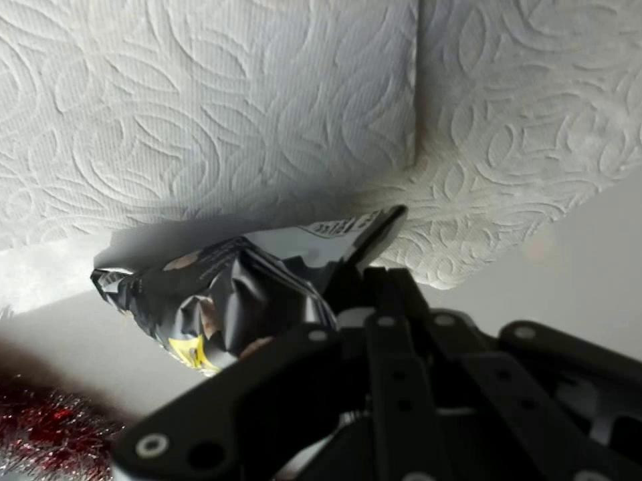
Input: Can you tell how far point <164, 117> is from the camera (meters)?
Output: Depth: 0.189 m.
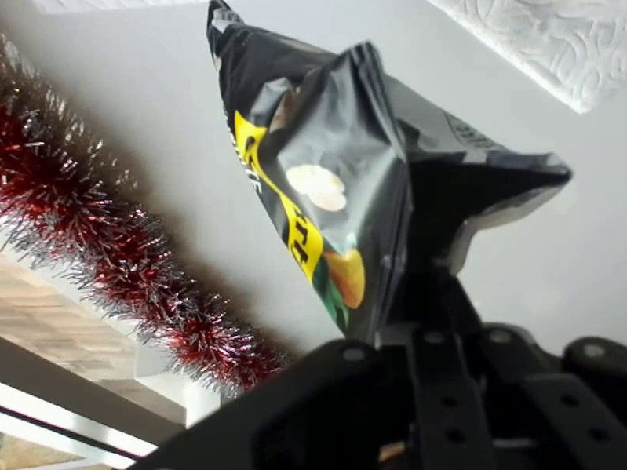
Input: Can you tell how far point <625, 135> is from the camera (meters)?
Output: Depth: 0.408 m.
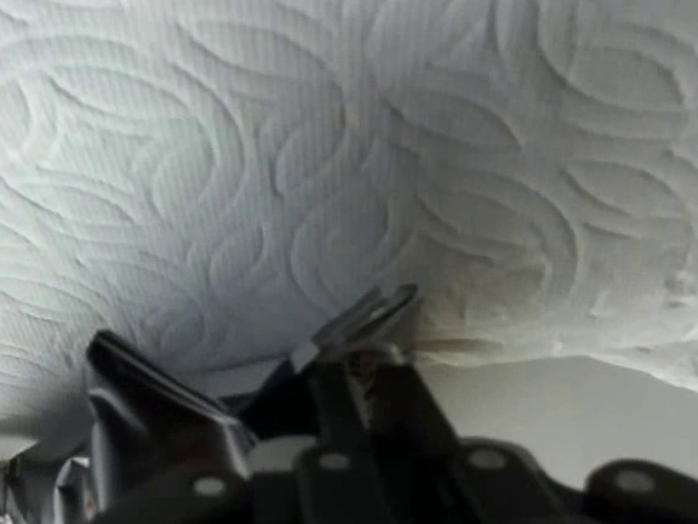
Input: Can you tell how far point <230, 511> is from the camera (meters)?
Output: Depth: 0.114 m.
